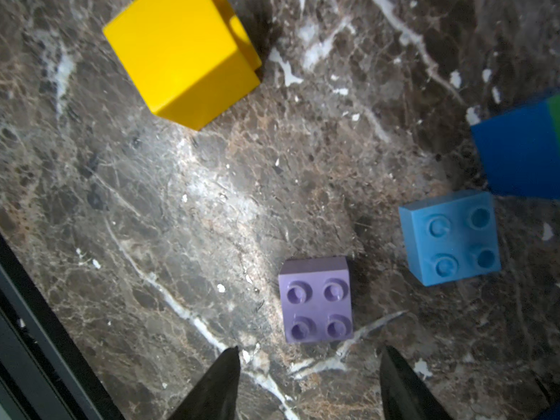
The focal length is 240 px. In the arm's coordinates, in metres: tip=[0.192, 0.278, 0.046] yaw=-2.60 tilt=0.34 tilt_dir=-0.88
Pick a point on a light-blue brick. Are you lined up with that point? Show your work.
Light-blue brick: at (448, 225)
Where the gripper would land: (308, 337)
Error right in the image ≈ 0.056 m
Error up in the image ≈ 0.048 m
Image right, in the arm's axes = (cos(yaw), sin(yaw)) = (cos(-2.60), sin(-2.60)) = (-0.857, -0.516)
Image up, in the arm's axes = (-sin(yaw), cos(yaw)) = (0.516, -0.857)
Move = error right × image right + error up × image up = 0.056 × (-0.857, -0.516) + 0.048 × (0.516, -0.857) = (-0.023, -0.070) m
Target = tip + move = (0.192, 0.278) + (-0.023, -0.070) = (0.169, 0.208) m
Length of the move = √((-0.023)² + (-0.070)²) = 0.074 m
Lined up (within 0.02 m)? 0.074 ≥ 0.02, so no
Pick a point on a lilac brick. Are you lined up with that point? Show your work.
Lilac brick: at (314, 280)
Where the gripper would land: (308, 337)
Error right in the image ≈ 0.003 m
Error up in the image ≈ 0.024 m
Image right, in the arm's axes = (cos(yaw), sin(yaw)) = (cos(-2.60), sin(-2.60)) = (-0.857, -0.516)
Image up, in the arm's axes = (-sin(yaw), cos(yaw)) = (0.516, -0.857)
Move = error right × image right + error up × image up = 0.003 × (-0.857, -0.516) + 0.024 × (0.516, -0.857) = (0.010, -0.022) m
Target = tip + move = (0.192, 0.278) + (0.010, -0.022) = (0.202, 0.256) m
Length of the move = √(0.010² + (-0.022)²) = 0.024 m
Lined up (within 0.02 m)? 0.024 ≥ 0.02, so no
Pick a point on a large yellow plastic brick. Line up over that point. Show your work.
Large yellow plastic brick: at (183, 47)
Where the gripper would land: (308, 337)
Error right in the image ≈ -0.044 m
Error up in the image ≈ 0.108 m
Image right, in the arm's axes = (cos(yaw), sin(yaw)) = (cos(-2.60), sin(-2.60)) = (-0.857, -0.516)
Image up, in the arm's axes = (-sin(yaw), cos(yaw)) = (0.516, -0.857)
Move = error right × image right + error up × image up = -0.044 × (-0.857, -0.516) + 0.108 × (0.516, -0.857) = (0.093, -0.070) m
Target = tip + move = (0.192, 0.278) + (0.093, -0.070) = (0.285, 0.208) m
Length of the move = √(0.093² + (-0.070)²) = 0.116 m
Already lined up (within 0.02 m)? 0.116 ≥ 0.02, so no
